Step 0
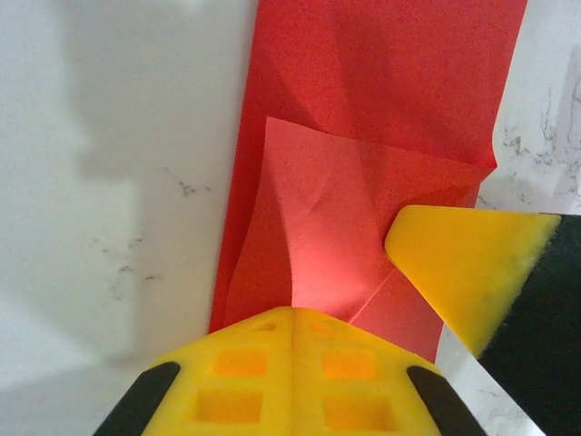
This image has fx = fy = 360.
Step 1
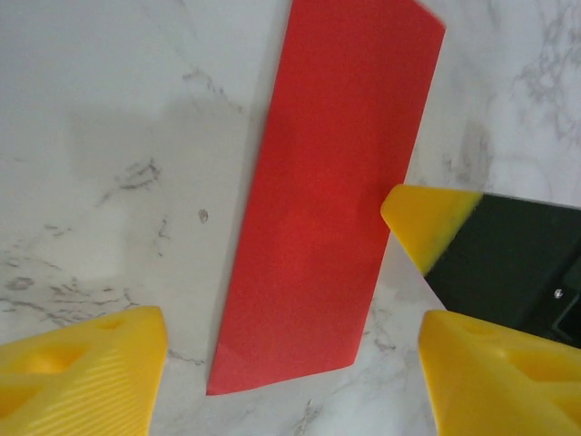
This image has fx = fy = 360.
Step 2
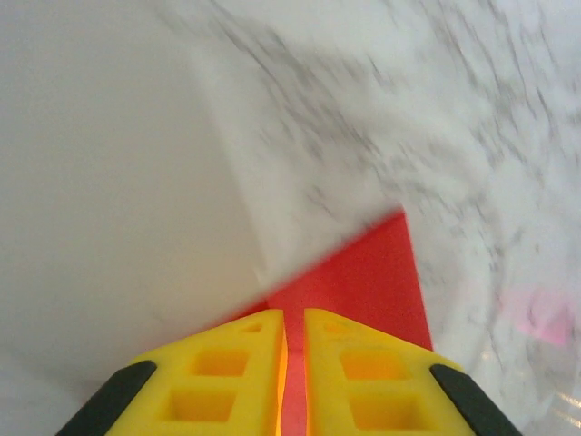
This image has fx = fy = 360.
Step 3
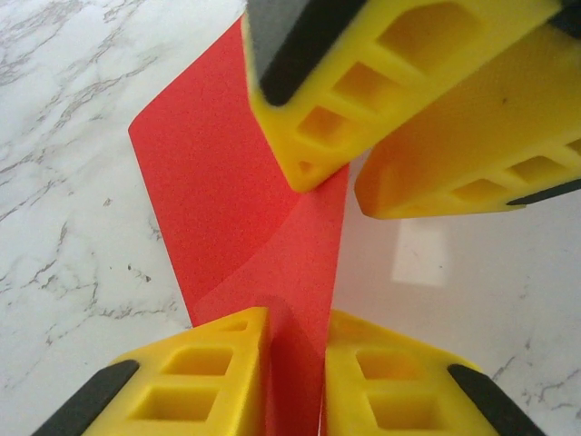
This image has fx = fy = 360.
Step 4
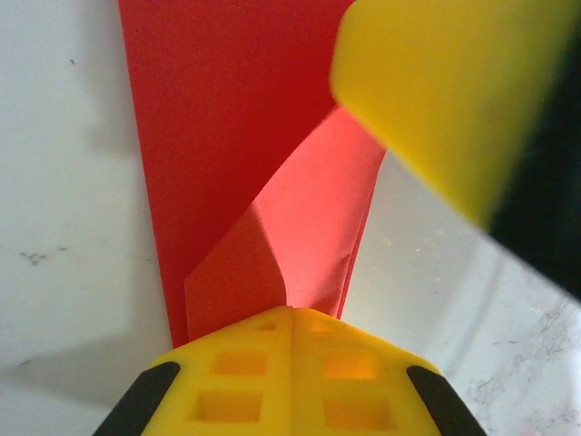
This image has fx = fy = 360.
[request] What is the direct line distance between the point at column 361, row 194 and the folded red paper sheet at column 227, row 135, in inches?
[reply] Approx. 1.7 inches.
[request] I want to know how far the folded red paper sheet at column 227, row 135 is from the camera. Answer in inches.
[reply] Approx. 3.0 inches.
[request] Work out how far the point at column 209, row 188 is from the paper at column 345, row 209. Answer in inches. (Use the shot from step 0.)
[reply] Approx. 1.5 inches.
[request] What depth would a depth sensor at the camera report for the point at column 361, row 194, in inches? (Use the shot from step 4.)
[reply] Approx. 4.0 inches.
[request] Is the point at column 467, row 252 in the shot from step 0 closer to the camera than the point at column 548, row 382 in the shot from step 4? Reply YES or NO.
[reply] YES.
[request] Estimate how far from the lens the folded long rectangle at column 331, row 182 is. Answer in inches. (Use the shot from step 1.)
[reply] Approx. 6.7 inches.
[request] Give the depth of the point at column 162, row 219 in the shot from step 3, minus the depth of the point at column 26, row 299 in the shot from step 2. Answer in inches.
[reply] 3.3 inches.
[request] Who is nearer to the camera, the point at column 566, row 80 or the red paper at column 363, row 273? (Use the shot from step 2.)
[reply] The red paper at column 363, row 273.
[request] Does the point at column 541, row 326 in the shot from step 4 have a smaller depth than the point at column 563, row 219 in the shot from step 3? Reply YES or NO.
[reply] NO.
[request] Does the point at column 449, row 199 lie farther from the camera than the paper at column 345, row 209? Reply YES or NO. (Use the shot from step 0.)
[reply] YES.
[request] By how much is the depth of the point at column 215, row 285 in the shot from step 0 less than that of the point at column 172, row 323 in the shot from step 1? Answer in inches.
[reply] 2.0 inches.
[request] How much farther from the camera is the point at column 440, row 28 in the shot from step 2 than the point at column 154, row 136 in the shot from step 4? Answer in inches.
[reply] 1.7 inches.
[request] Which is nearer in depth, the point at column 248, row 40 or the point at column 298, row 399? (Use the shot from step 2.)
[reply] The point at column 248, row 40.
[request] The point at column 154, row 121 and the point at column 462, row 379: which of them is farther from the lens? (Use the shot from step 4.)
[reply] The point at column 462, row 379.
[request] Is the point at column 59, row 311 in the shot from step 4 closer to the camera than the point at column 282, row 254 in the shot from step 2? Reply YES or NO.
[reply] YES.
